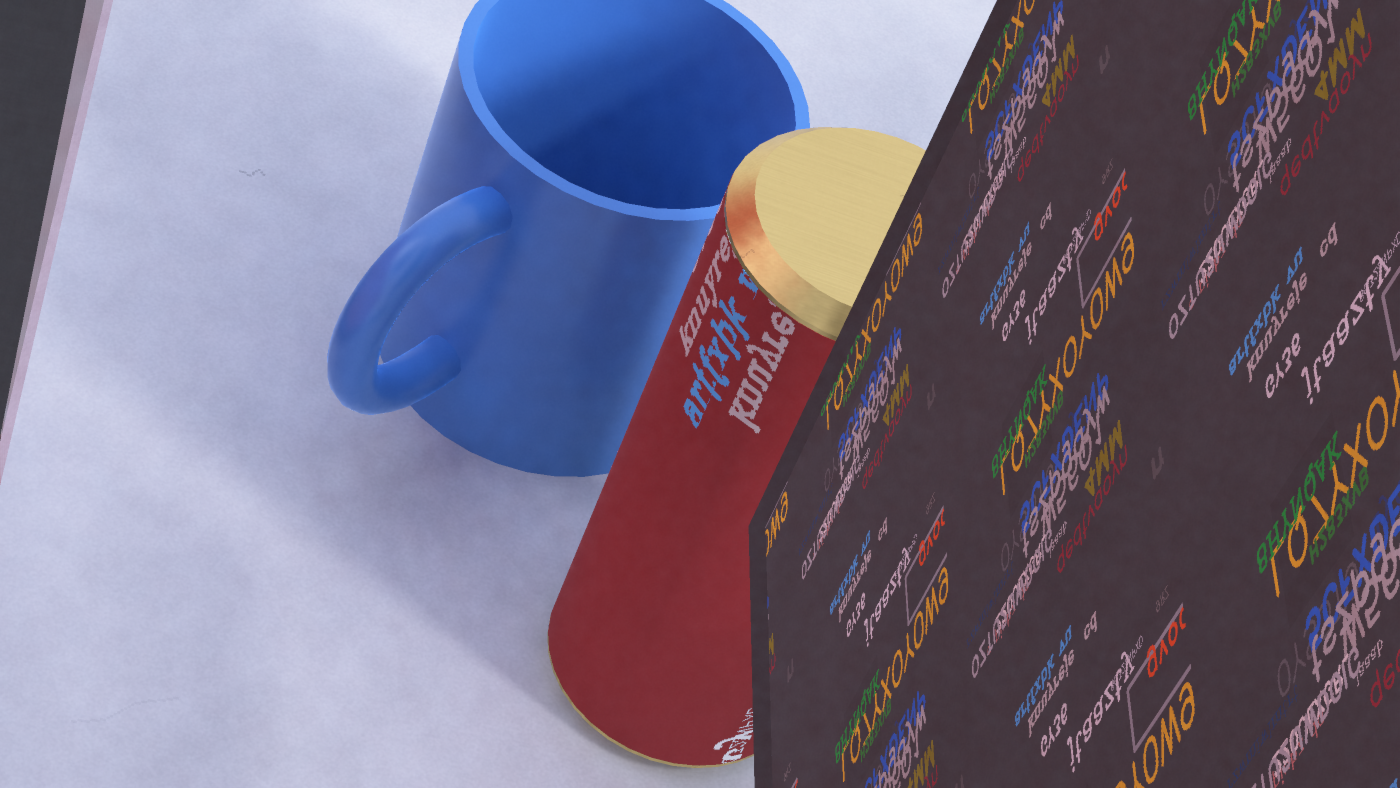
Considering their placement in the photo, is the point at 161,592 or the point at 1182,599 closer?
the point at 1182,599

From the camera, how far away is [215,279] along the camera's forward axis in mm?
698

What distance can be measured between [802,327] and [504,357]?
0.125 metres

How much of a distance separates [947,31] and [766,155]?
0.849 ft

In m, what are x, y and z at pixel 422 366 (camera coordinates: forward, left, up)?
(0.666, 0.056, 0.006)

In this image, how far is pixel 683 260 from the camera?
0.643 metres

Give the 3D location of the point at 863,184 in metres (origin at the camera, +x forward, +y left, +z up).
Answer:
(0.573, -0.029, 0.037)

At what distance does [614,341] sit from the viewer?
2.158 ft

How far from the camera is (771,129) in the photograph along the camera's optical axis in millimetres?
676

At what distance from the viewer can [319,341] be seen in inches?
27.34

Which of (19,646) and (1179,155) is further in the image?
(19,646)

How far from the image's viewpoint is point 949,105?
0.489 metres

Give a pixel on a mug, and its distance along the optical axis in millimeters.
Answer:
(545, 248), 641 millimeters

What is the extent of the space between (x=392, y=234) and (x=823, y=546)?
23.4cm

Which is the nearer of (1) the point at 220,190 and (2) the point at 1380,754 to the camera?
(2) the point at 1380,754

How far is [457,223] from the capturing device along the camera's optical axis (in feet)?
2.063

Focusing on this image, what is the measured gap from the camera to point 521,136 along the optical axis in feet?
2.320

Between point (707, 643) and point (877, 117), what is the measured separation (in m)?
0.214
